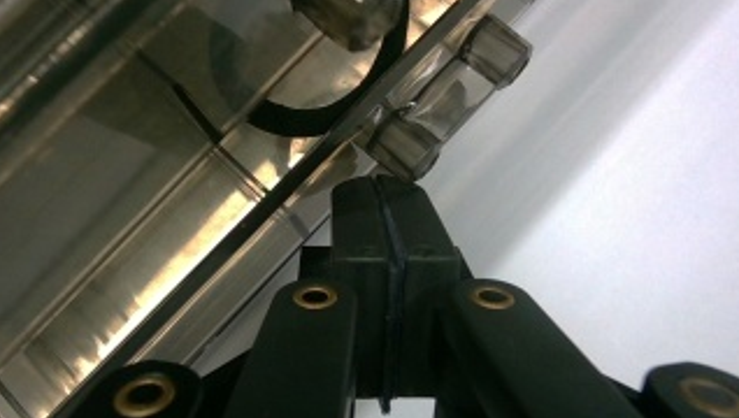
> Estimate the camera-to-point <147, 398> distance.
58 millimetres
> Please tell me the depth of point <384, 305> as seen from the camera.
83 millimetres
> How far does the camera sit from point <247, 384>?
57 millimetres
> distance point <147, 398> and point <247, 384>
13 millimetres
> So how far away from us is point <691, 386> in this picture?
62 millimetres
